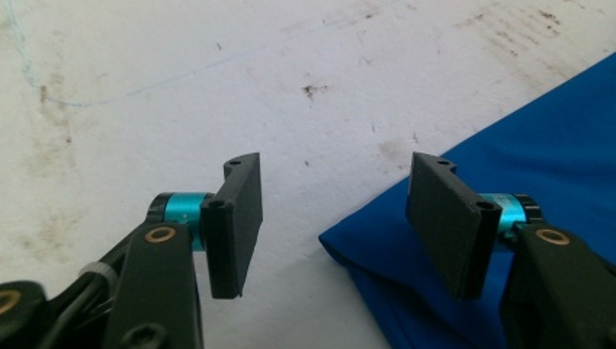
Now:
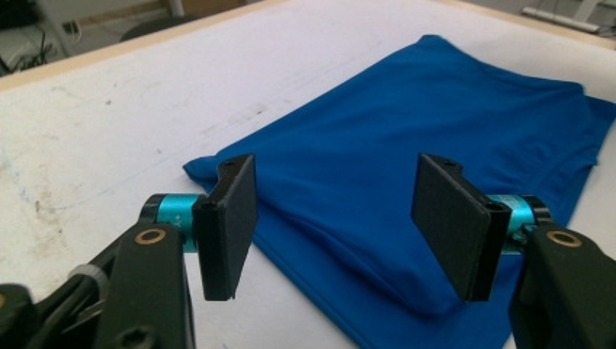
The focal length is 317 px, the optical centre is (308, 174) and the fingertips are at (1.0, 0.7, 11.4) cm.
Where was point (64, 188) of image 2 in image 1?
[82, 74]
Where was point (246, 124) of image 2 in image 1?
[348, 29]
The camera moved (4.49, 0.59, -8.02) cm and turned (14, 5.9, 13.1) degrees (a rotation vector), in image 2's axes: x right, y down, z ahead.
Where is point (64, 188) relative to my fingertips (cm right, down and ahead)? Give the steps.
Same point in image 1: (82, 74)
Lens distortion: small
With the camera's turn undone = (82, 74) rotated by (-14, -5.9, -13.1) degrees = (27, 209)
Parallax in x = 27 − 64 = -37 px
Pixels from centre = 27 − 308 = -281 px
Depth = (focal length × move right − pixels from centre × move ahead) ÷ parallax = (317 × 4.49 − (-281) × (-8.02)) ÷ (-37) = (1423.33 − 2253.62) ÷ (-37) = -830.29 ÷ (-37) = 22.4 cm
Right of the camera ≈ -17.4 cm
Down from the camera ≈ 1.0 cm
Offset = (right, down, depth) − fingertips = (-17.4, 1.0, 22.4) − (1.0, 0.7, 11.4) = (-18.4, 0.3, 11.0) cm
Between the fingers? no
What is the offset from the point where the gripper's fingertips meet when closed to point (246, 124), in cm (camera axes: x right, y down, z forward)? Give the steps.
Same point in image 1: (348, 29)
Lens distortion: small
With the camera's turn undone = (348, 29) rotated by (-14, -5.9, -13.1) degrees = (291, 113)
Parallax in x = 291 − 246 = 45 px
Pixels from centre = 291 − 308 = -17 px
Depth = (focal length × move right − pixels from centre × move ahead) ÷ parallax = (317 × 4.49 − (-17) × (-8.02)) ÷ 45 = (1423.33 − 136.34) ÷ 45 = 1286.99 ÷ 45 = 28.6 cm
Right of the camera = (x − centre x) × depth ÷ focal length = (246 − 308) × 28.6 ÷ 317 = -5.6 cm
Down from the camera = (y − centre y) × depth ÷ focal length = (124 − 174) × 28.6 ÷ 317 = -4.5 cm
Offset = (right, down, depth) − fingertips = (-5.6, -4.5, 28.6) − (1.0, 0.7, 11.4) = (-6.6, -5.2, 17.2) cm
Between the fingers? no
